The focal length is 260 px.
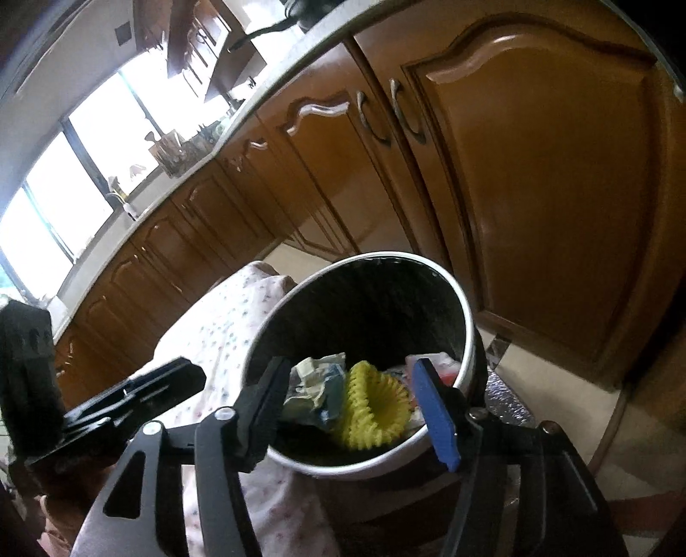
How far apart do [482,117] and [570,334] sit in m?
0.426

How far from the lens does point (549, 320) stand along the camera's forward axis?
0.412 m

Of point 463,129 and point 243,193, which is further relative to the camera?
point 243,193

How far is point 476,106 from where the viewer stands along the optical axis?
238mm

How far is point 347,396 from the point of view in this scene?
9.06 inches

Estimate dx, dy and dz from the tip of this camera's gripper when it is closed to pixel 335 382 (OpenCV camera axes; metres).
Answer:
(-0.013, 0.043, 0.099)

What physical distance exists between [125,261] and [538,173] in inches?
71.38

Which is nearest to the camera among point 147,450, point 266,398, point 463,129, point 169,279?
point 147,450

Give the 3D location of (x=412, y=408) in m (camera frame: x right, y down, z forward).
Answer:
(0.063, 0.113, 0.240)

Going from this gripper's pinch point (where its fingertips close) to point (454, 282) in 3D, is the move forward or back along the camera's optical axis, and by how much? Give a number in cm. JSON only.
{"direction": "forward", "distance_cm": 5.6}

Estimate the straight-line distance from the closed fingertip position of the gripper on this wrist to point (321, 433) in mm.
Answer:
131

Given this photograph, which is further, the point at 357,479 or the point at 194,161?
the point at 194,161

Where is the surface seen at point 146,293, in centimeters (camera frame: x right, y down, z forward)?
(-124.7, -0.5, 128.4)

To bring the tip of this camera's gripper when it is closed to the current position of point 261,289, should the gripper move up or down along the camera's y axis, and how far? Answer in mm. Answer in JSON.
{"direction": "up", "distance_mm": 44}

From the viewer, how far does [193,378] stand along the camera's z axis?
0.418 feet

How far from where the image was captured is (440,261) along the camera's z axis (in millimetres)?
553

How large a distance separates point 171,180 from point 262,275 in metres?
1.650

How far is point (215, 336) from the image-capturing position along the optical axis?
356 millimetres

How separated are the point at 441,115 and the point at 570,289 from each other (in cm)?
33.6

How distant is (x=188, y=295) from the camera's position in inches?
57.37

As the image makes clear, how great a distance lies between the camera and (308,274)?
50.42 inches

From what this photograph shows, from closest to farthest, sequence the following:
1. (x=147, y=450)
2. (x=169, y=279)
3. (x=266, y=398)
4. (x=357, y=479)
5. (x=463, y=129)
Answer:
(x=147, y=450) → (x=266, y=398) → (x=357, y=479) → (x=463, y=129) → (x=169, y=279)

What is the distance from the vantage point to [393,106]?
324mm

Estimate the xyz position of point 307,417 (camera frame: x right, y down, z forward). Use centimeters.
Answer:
(-3.6, 10.8, 21.3)

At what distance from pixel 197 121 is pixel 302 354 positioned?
2.195 m

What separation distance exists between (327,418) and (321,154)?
0.569 metres

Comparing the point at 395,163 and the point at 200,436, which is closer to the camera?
the point at 200,436
